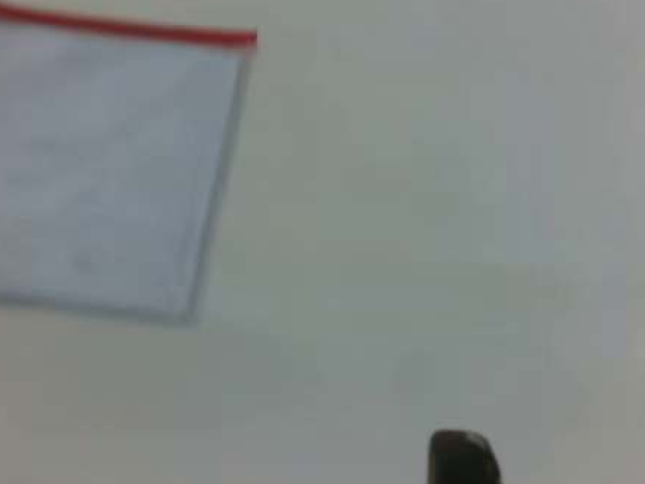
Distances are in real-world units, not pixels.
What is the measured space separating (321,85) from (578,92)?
180 mm

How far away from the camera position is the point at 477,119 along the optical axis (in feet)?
2.036

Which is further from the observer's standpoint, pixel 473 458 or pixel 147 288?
pixel 147 288

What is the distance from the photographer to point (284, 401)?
50.3cm

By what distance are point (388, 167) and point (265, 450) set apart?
20.9cm

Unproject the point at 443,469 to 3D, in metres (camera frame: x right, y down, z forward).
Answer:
(0.015, 0.028, 0.112)

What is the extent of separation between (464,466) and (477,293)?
44.0 centimetres

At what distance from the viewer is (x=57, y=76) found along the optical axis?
62.6cm

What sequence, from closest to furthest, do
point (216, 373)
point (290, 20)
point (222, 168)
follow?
point (216, 373)
point (222, 168)
point (290, 20)

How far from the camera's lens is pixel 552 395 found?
511 mm

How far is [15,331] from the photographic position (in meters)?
0.520

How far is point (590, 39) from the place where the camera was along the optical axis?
667mm

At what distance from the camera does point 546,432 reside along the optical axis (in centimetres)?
49.9

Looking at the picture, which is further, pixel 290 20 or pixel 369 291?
pixel 290 20

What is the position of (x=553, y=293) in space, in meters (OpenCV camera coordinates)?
(0.139, 0.031, 0.547)

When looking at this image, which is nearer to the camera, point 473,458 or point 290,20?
point 473,458

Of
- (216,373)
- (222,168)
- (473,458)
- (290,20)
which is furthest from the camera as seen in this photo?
(290,20)

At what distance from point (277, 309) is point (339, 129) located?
0.144m

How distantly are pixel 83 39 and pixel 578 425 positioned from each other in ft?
1.385

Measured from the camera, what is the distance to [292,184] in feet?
1.917

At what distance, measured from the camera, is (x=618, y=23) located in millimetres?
677

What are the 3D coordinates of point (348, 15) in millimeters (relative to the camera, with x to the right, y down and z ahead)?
(19, -168, 671)

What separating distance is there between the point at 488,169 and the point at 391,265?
101 mm
